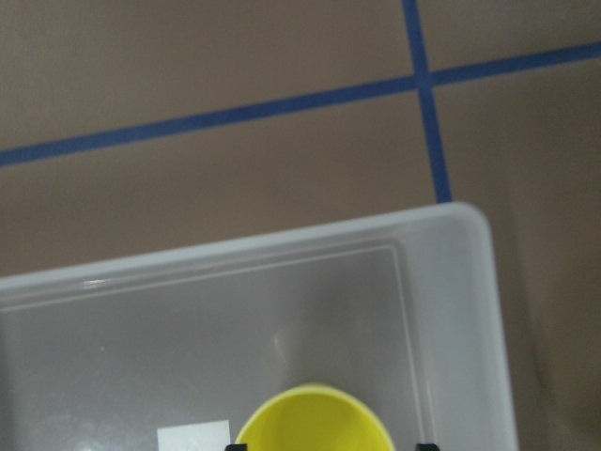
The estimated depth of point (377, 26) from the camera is 29 centimeters.
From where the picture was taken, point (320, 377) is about 28 centimeters away.
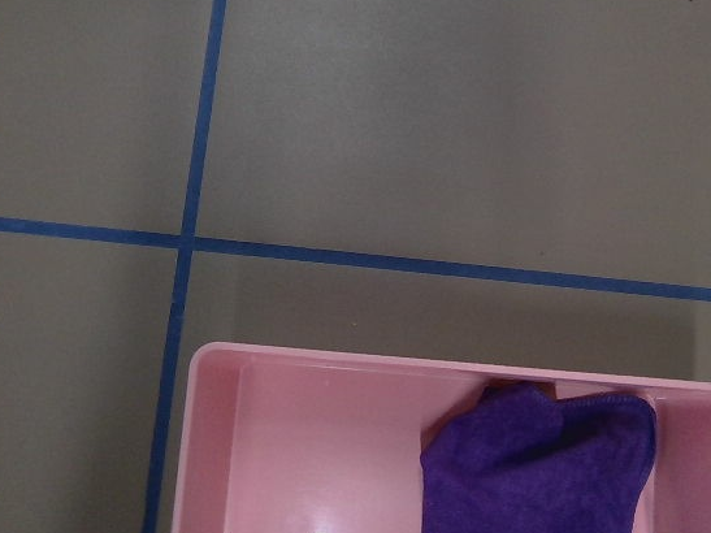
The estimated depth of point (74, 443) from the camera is 42 centimeters.
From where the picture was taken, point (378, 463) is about 42 centimeters away.
